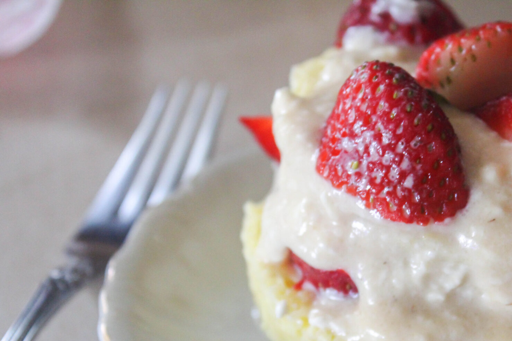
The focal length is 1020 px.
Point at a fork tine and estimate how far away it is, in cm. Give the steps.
Position in the image: (153, 156)
Edge pixels: (125, 221), (186, 81)
Span in pixels = √((186 - 125)² + (221 - 81)²) = 153 px
Physical span ≈ 4.2 cm
Distance from the camera = focal length × physical span / span in pixels = 1020 × 4.2 / 153 = 28.0 cm
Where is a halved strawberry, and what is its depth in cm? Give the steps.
Position in the image: (394, 147)
Edge pixels: (347, 79), (443, 220)
Span in pixels = √((443 - 347)² + (220 - 79)²) = 171 px
Physical span ≈ 3.0 cm
Distance from the camera = focal length × physical span / span in pixels = 1020 × 3.0 / 171 = 17.9 cm
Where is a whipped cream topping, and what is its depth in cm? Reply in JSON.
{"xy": [480, 248], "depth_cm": 18.2}
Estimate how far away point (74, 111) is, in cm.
34.8
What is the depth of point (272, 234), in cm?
20.6
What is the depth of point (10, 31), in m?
0.37
